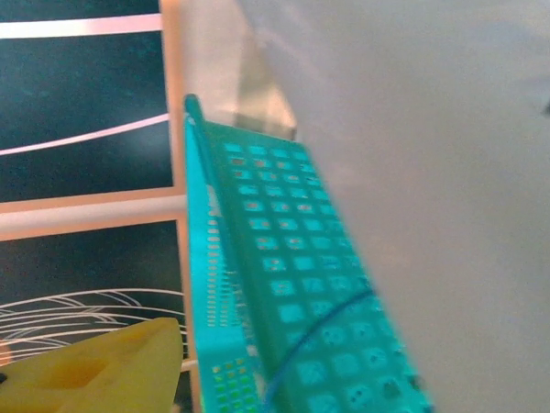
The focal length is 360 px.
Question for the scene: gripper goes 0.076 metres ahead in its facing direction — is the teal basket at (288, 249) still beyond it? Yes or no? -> No.
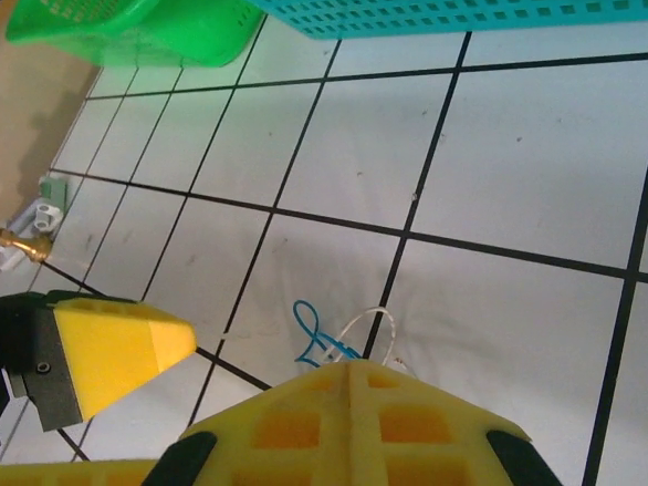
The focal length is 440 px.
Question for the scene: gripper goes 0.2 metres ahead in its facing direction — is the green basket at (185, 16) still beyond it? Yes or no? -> Yes.
